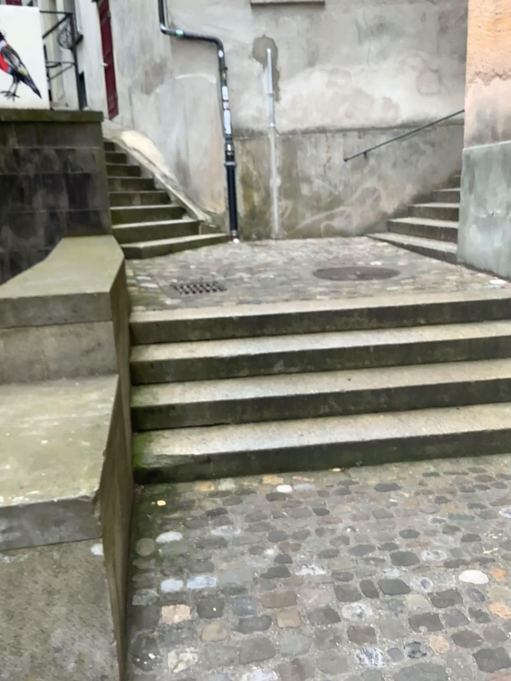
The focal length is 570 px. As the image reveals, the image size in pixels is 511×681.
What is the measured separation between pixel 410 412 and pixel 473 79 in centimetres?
286

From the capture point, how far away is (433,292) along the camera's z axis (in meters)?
3.90

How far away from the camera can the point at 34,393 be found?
210cm

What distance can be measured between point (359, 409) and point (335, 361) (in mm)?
382

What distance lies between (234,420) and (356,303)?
126 cm

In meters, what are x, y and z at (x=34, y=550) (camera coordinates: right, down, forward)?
(-0.54, 0.53, 1.40)

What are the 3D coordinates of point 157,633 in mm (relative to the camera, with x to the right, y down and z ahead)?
(-309, 952, 1807)

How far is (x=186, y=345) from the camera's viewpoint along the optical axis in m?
3.39

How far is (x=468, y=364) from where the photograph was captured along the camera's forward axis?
131 inches

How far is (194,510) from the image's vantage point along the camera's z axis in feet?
8.15

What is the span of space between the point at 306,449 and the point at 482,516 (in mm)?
859

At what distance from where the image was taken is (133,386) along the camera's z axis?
10.4ft

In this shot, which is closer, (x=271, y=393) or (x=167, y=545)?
(x=167, y=545)

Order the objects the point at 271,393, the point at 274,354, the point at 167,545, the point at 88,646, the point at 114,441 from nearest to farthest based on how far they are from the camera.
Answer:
the point at 88,646 < the point at 114,441 < the point at 167,545 < the point at 271,393 < the point at 274,354

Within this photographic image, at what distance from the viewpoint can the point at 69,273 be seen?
260cm

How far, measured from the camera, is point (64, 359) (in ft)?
7.46

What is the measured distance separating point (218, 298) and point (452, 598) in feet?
8.32

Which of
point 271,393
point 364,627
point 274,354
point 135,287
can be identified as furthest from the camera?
point 135,287

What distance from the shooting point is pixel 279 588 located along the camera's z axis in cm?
199

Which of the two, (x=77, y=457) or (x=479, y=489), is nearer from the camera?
(x=77, y=457)

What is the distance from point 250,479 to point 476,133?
3.33 meters

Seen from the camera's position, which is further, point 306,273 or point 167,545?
point 306,273

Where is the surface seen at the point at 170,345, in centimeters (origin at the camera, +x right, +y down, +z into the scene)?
(-50, 8, 340)
